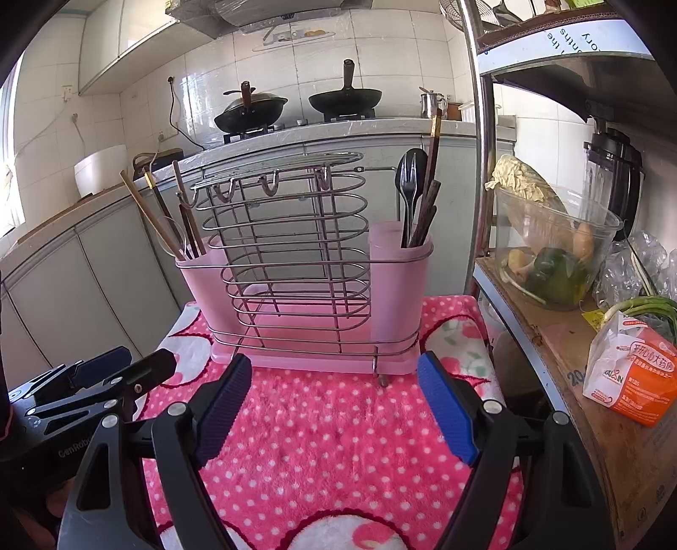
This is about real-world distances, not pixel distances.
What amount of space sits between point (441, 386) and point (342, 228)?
86.5 cm

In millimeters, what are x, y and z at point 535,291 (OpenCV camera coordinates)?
(295, 5, 307)

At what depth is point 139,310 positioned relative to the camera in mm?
861

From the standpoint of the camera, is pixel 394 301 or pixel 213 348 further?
pixel 213 348

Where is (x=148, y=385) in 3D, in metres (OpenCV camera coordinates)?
(-0.106, 0.055, 0.111)

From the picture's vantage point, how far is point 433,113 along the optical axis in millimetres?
867

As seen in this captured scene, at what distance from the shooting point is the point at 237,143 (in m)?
0.74

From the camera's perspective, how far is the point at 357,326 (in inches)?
11.24

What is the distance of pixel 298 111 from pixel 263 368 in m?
1.31

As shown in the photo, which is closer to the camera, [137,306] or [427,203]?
[427,203]

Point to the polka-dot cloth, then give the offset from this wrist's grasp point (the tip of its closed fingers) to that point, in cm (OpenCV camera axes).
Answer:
(330, 440), offset (-0.8, 11.9, 10.4)

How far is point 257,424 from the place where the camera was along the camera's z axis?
0.25 metres

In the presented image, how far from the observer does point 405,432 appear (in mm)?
229

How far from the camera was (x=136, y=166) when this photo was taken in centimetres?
89.1

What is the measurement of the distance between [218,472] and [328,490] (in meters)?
0.12

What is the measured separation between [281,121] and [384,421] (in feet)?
4.65

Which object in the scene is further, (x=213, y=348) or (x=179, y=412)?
(x=213, y=348)

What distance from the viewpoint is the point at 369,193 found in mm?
847
